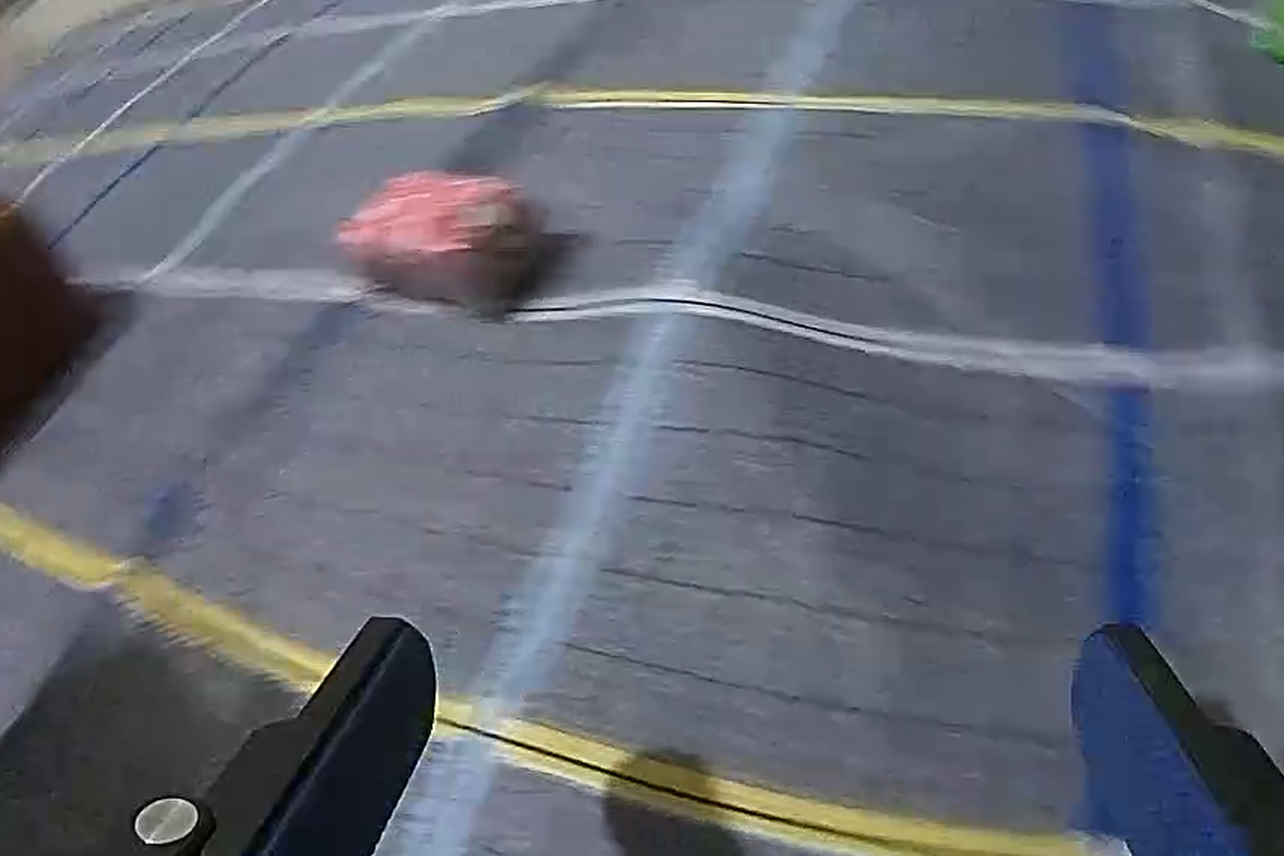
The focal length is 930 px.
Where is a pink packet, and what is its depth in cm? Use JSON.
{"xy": [445, 236], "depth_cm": 22.5}
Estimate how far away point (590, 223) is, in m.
0.258
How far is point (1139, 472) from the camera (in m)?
0.169
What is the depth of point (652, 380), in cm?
20.7
